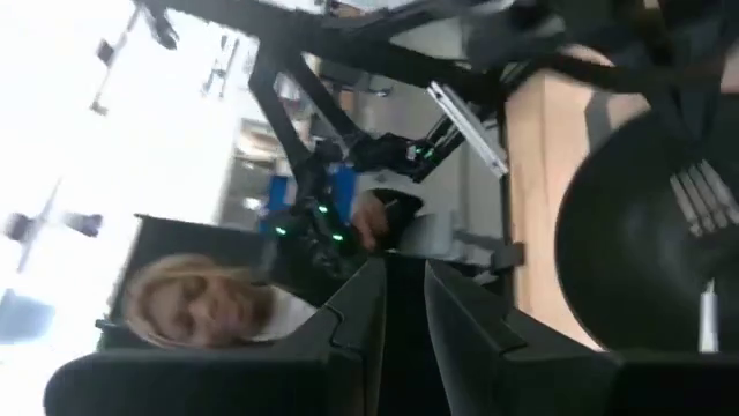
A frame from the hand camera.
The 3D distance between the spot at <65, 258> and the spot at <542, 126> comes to 2.61 metres.
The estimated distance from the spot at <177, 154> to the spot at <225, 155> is 0.31 metres.
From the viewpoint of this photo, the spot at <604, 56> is 0.19 metres away.
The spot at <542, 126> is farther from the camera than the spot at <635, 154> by 0.18 metres.
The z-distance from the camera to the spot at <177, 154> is 2.44 metres.
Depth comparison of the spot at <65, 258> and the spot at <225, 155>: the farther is the spot at <225, 155>.
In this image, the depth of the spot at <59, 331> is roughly 2.08 metres.
